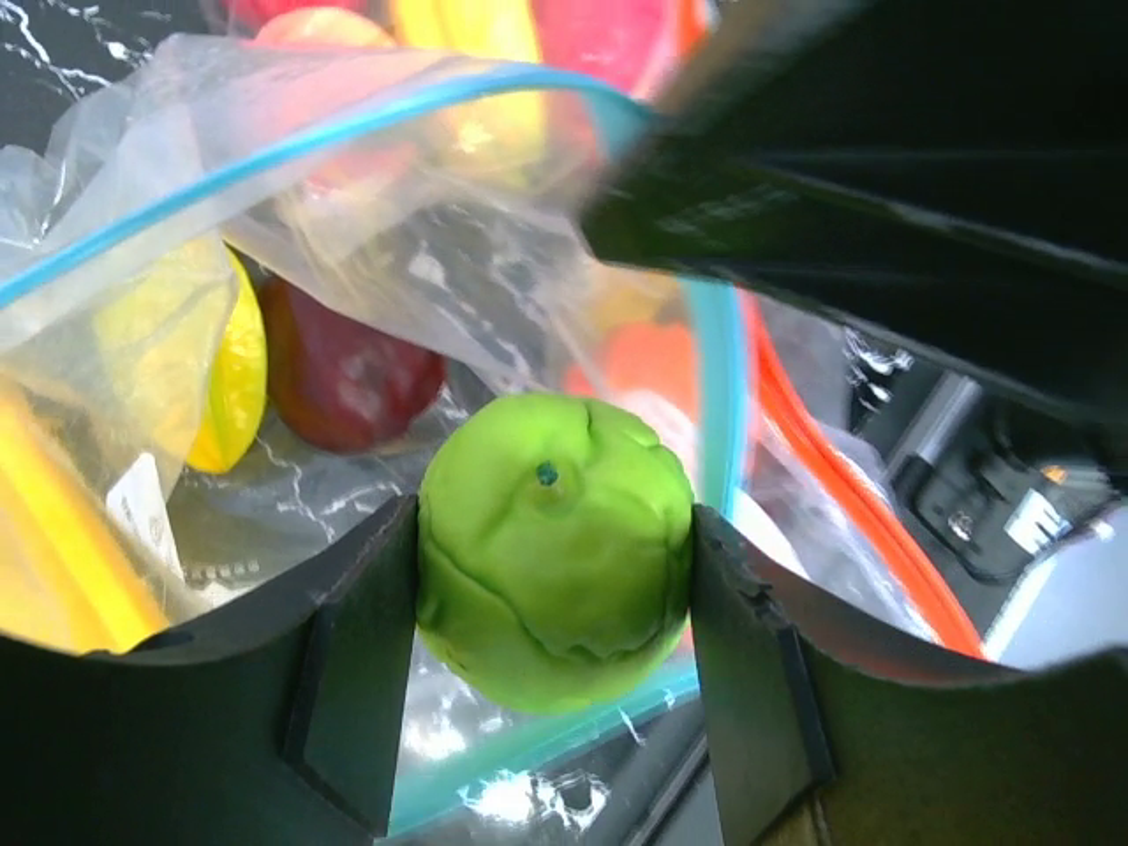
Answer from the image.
**Question:** If you subtract the horizontal image position of the bright green ball from that of the dark red fruit at 349,386, measured from the left edge, is the result positive?
**Answer:** no

**Question:** If the image were flipped vertically, which would be further left, the dark red fruit at 349,386 or the bright green ball?
**Answer:** the dark red fruit

**Question:** Under the convention that brightness falls off with distance from the lens in a depth image, which object shows up more dimly, the dark red fruit at 349,386 or the bright green ball?
**Answer:** the dark red fruit

